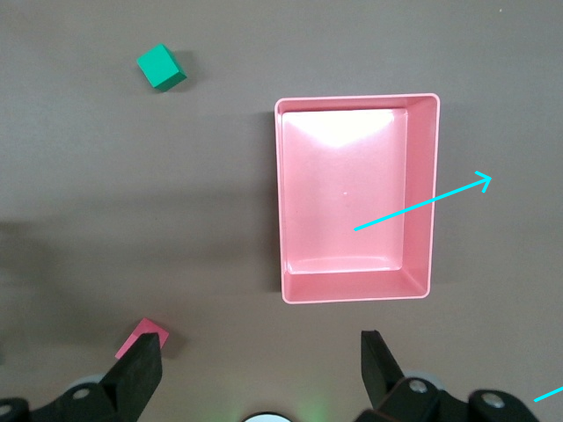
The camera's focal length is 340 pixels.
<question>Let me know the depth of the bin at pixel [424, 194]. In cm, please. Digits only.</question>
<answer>54.9</answer>
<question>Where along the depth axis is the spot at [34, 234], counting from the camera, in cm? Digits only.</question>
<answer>63.1</answer>
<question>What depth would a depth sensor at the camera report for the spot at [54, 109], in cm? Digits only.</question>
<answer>58.4</answer>
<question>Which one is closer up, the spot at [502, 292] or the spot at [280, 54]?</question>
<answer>spot at [280, 54]</answer>
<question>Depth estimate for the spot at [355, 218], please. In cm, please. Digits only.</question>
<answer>62.8</answer>
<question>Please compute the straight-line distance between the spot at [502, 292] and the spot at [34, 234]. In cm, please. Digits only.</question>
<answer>90.6</answer>
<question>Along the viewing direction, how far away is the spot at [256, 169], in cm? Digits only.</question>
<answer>60.9</answer>
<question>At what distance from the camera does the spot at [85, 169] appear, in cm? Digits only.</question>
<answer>60.6</answer>
